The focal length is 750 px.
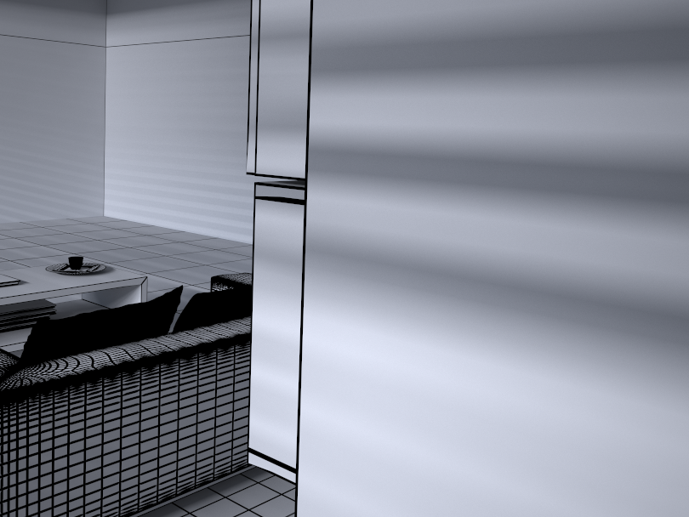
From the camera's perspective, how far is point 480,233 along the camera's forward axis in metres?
0.61

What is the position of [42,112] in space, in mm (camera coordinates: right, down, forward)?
(-3714, -1790, 9102)

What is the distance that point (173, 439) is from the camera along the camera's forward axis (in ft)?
8.05

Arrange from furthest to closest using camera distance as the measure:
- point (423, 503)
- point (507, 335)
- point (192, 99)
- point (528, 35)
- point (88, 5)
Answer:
1. point (88, 5)
2. point (192, 99)
3. point (423, 503)
4. point (507, 335)
5. point (528, 35)

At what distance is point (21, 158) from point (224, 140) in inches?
107

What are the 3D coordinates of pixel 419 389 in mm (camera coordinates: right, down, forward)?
(66, 113, 671)

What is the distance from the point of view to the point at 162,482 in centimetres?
245

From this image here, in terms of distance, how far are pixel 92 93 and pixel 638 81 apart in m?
9.88

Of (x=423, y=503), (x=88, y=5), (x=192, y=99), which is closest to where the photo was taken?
(x=423, y=503)

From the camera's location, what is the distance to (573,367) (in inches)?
22.5

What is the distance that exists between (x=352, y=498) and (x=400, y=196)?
0.97ft

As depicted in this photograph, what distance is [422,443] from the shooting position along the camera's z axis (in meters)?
0.68

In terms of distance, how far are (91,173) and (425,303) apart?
9741 mm

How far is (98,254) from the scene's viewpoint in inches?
281

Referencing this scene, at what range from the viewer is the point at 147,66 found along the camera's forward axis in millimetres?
9017

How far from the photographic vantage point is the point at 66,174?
9.48 meters

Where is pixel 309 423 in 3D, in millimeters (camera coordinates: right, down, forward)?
(-35, 162, 768)

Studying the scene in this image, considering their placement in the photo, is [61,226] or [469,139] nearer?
[469,139]

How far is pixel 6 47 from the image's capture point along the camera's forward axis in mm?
8645

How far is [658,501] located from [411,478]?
0.22 m

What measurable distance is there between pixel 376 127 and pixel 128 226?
8.80m

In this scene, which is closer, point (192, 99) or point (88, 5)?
point (192, 99)
